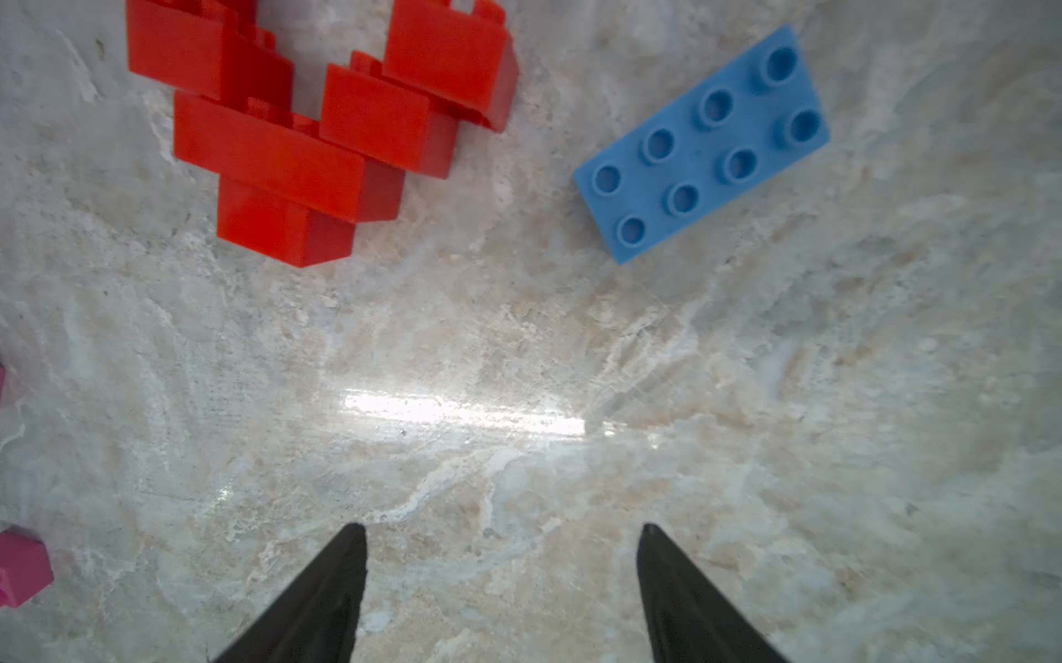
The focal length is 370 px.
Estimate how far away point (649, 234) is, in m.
0.117
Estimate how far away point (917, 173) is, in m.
0.117
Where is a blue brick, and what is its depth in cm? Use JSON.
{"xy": [701, 144], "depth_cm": 10.8}
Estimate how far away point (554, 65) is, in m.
0.125
